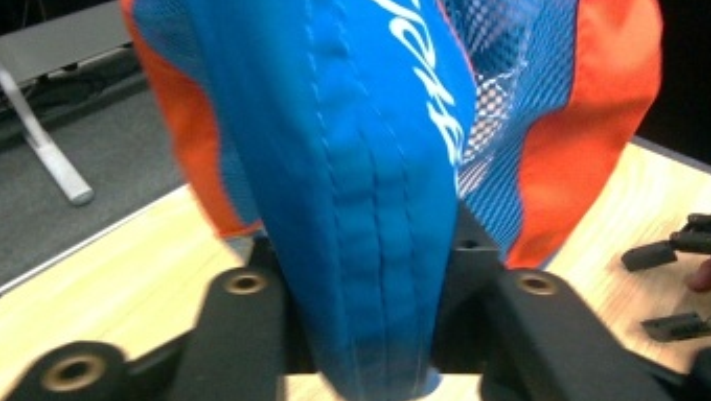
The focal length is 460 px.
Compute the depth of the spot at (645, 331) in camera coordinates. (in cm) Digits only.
39.9
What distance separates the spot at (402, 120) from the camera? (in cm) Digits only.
6.5
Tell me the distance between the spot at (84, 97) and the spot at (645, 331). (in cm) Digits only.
191.9
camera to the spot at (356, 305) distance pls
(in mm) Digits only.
75
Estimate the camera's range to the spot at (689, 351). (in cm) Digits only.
38.7
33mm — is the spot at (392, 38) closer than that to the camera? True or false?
False.
